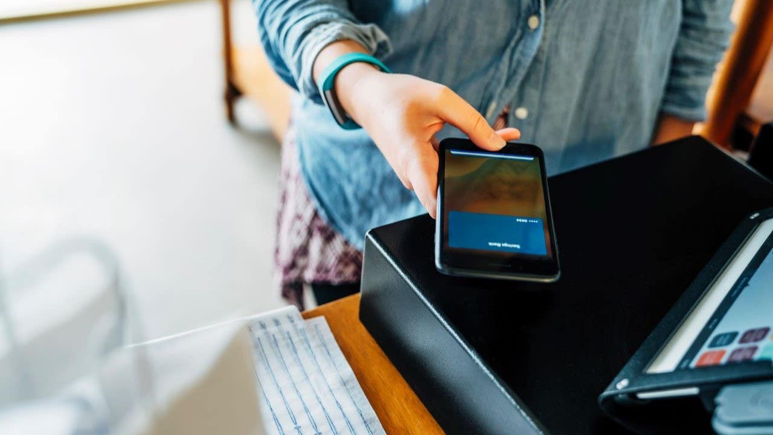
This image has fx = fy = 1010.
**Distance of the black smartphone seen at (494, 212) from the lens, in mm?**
837 mm, roughly.

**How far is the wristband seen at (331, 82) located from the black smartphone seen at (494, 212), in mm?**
Around 219 mm.

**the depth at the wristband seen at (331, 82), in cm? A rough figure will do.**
95 cm, roughly.

